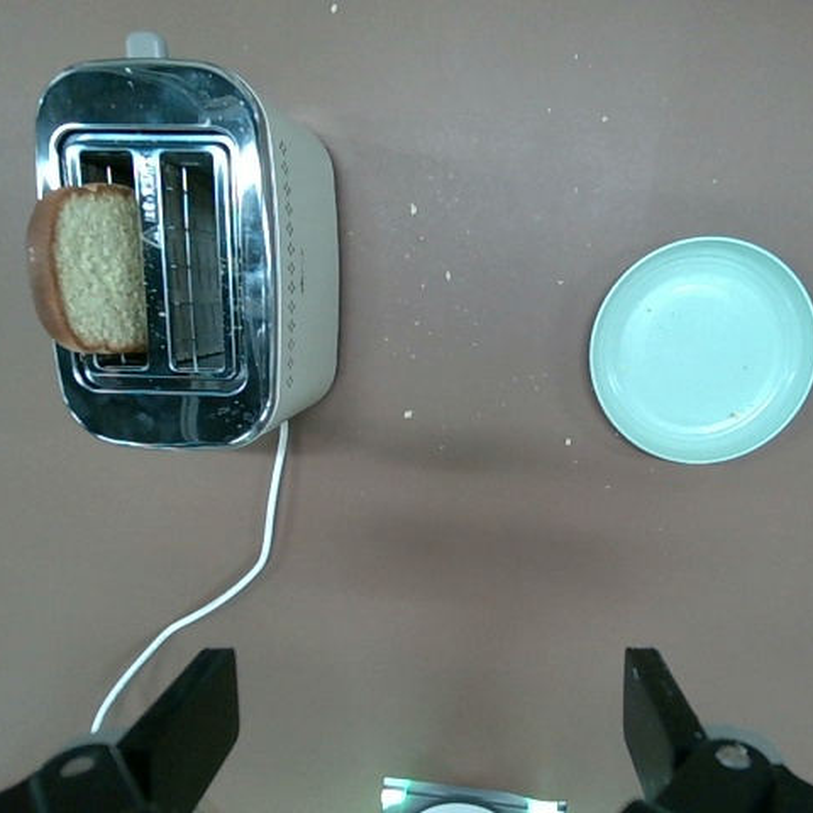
- Suppose a hand presses on the camera-view right side of the toaster and shoves it sideways; will the toaster go toward the gripper or away from the gripper?
- Away from the gripper
- Were the toaster exchanged with an item placed at the very middle of the picture, in which direction, right or left, would the item be carried?
- Left
